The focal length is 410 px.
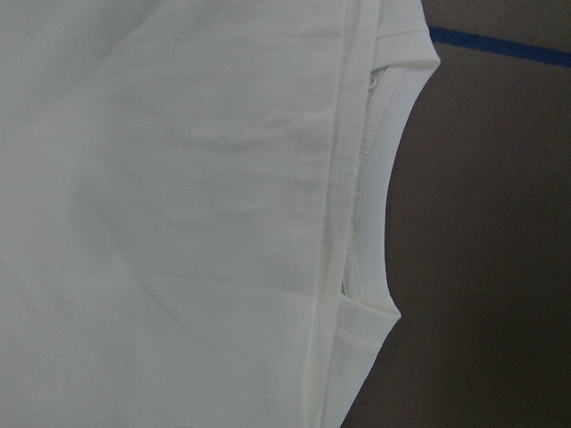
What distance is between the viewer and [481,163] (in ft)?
0.886

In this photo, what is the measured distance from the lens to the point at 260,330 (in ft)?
0.855

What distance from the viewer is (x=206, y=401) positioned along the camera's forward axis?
25.8cm

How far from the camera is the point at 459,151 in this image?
270mm

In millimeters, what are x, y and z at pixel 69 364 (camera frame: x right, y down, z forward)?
(-136, 95, 257)

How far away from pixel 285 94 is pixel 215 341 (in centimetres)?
16.3

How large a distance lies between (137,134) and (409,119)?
17.6 centimetres

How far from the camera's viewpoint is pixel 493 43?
274 mm

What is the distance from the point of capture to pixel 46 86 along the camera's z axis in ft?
0.860

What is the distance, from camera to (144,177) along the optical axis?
0.263 meters

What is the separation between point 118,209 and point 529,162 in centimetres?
26.9

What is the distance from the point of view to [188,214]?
10.36 inches

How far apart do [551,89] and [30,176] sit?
0.344 m

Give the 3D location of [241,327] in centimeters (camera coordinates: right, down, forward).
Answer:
(-2.9, 7.3, 26.0)

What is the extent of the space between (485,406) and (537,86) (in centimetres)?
21.2

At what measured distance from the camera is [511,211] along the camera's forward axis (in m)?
0.270

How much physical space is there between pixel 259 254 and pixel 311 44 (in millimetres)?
140

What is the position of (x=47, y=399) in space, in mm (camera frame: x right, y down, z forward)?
(-149, 116, 256)
